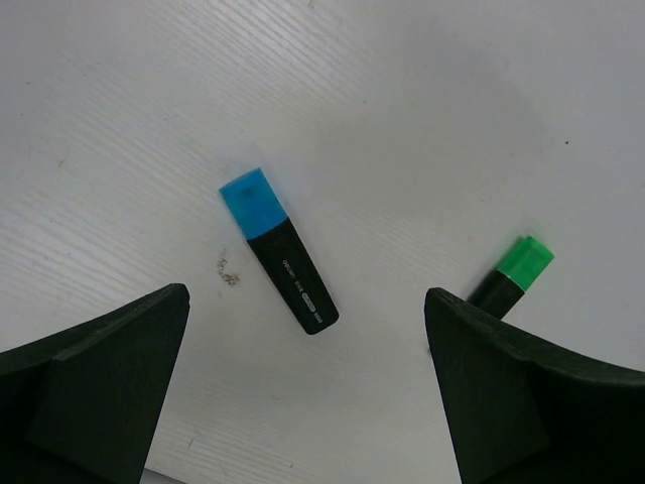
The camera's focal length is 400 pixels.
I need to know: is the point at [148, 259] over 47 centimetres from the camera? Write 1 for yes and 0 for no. 0
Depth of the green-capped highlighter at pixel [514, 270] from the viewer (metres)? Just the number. 0.261
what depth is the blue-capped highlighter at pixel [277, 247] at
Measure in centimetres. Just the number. 22.1
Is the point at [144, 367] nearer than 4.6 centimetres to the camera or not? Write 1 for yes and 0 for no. 0
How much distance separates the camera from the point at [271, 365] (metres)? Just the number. 0.254
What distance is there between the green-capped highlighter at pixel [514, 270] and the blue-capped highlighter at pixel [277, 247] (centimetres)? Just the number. 15.9
